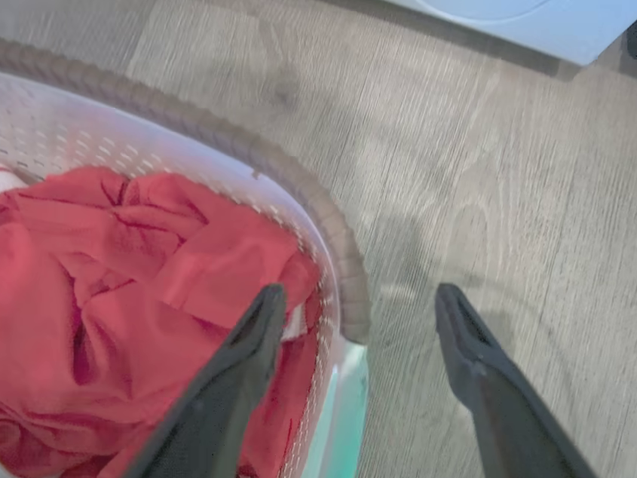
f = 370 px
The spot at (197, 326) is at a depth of 8.0 in.
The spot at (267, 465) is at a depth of 8.3 in.
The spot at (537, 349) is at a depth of 10.5 in.
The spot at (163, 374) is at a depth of 8.2 in.
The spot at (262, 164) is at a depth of 5.7 in.
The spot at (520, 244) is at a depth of 11.0 in.
